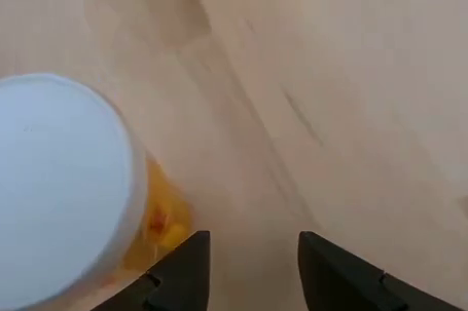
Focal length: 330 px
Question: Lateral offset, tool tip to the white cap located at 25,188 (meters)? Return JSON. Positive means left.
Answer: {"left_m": 0.042}

